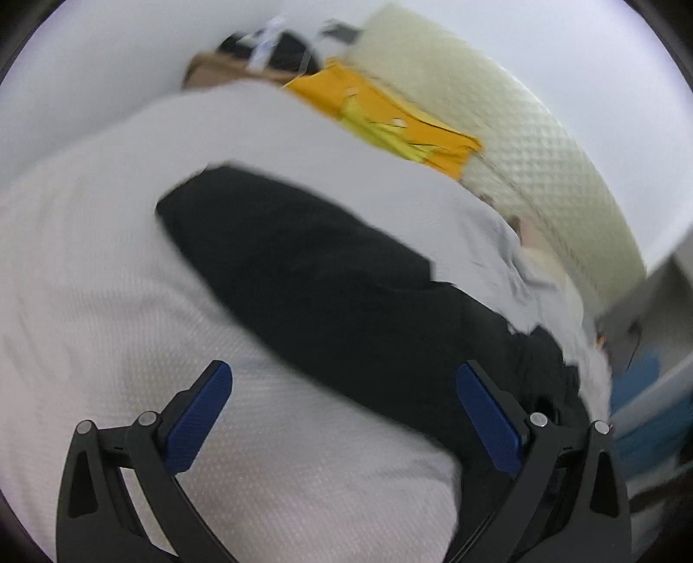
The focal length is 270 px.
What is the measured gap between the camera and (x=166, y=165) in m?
0.283

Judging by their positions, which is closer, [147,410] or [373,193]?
[147,410]

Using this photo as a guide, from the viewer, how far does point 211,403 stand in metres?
0.089

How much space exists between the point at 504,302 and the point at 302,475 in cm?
48.3

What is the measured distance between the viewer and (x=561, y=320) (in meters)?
0.623

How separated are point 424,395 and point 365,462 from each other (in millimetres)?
82

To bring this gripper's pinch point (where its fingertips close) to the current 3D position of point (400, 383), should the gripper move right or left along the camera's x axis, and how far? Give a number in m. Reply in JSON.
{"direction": "right", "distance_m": 0.051}

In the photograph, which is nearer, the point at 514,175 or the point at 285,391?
the point at 285,391

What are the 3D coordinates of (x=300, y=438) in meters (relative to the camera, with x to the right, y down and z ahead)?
(-0.035, 0.126, 0.191)

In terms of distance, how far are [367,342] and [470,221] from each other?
1.282 feet

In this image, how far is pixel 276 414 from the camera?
19.5 centimetres

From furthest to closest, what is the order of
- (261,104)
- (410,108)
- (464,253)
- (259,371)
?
(410,108) > (261,104) > (464,253) > (259,371)

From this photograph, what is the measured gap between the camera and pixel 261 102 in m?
0.510

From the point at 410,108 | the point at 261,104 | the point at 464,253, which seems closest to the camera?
the point at 464,253

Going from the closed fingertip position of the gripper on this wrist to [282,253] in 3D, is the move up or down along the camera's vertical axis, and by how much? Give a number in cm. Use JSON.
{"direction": "up", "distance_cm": 6.3}

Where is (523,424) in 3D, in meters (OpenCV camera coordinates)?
(0.058, 0.044, 0.063)

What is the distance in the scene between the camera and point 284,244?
0.767 feet

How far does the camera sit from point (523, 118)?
66.4 cm

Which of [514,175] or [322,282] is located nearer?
[322,282]

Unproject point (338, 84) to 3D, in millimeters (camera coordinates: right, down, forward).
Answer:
(-17, -666, 700)

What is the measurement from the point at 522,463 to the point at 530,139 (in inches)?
42.89

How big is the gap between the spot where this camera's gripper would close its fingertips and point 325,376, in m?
0.102

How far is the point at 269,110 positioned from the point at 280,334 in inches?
21.43

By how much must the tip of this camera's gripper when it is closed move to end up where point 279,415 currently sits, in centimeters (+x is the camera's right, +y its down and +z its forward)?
(-5.3, 7.1, 6.5)

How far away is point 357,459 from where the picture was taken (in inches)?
7.89

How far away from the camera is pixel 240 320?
0.219 metres

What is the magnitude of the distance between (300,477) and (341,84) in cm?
97.7
